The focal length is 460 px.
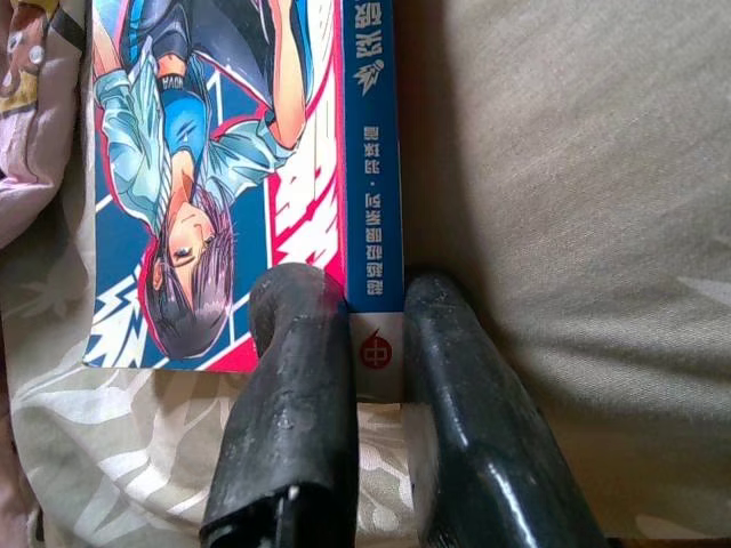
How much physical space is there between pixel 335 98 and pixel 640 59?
0.057m

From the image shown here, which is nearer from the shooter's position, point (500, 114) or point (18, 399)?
point (500, 114)

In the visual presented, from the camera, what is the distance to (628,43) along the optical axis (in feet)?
0.222

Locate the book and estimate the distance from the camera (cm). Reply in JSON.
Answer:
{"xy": [230, 171], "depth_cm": 14.3}

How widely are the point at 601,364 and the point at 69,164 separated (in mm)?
285

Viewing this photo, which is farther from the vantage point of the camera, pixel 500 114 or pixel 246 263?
pixel 246 263

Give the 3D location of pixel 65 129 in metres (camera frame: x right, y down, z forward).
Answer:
(-0.161, -0.077, 0.248)

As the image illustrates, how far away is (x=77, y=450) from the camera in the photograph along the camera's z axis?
23.1 centimetres

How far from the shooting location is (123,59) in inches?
7.62

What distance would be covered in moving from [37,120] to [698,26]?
11.47 inches

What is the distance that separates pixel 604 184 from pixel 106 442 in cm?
23.7

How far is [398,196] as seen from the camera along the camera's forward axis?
9.3 centimetres

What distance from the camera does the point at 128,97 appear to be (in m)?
0.191

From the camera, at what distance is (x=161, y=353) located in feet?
0.555

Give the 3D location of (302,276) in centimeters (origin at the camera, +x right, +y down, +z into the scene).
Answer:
(-1.3, 0.1, 9.9)

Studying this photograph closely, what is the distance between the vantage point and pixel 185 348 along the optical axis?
158mm

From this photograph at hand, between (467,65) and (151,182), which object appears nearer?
(467,65)

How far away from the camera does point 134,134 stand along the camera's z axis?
18.8 centimetres
